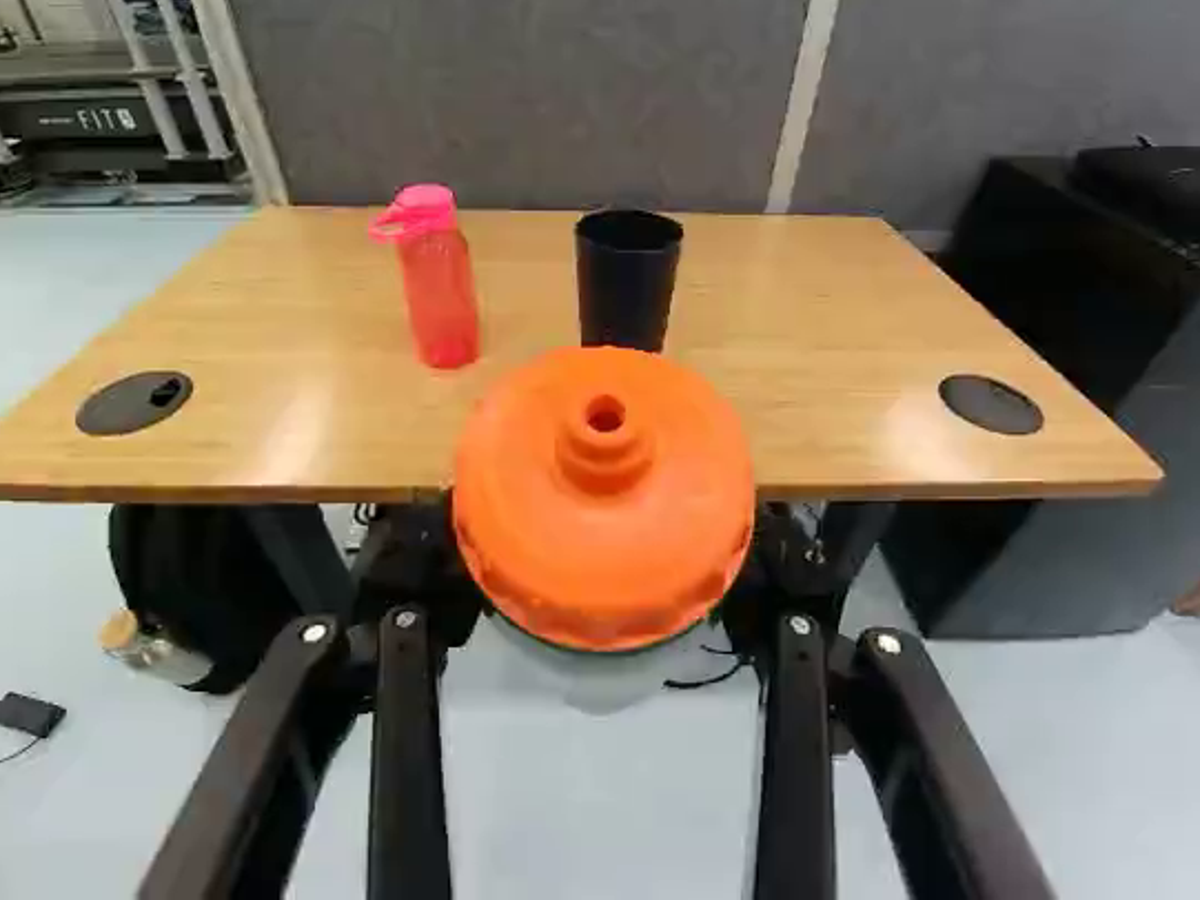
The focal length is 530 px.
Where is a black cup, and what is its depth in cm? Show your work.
Location: (628, 289)
Edge pixels: (577, 273), (674, 284)
Apparent size = √((674 - 577)² + (284 - 273)²) = 98 px
Actual size ≈ 8.0 cm
Depth = focal length · actual size / apparent size = 530 · 8.0 / 98 = 43.3 cm
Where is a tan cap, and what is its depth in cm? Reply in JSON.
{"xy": [120, 630], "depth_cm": 76.7}
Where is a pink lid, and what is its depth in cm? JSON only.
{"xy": [422, 207], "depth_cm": 46.0}
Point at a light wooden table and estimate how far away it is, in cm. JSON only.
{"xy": [293, 358], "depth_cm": 56.4}
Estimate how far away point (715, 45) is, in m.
0.789
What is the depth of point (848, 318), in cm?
66.1
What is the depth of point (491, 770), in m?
0.856
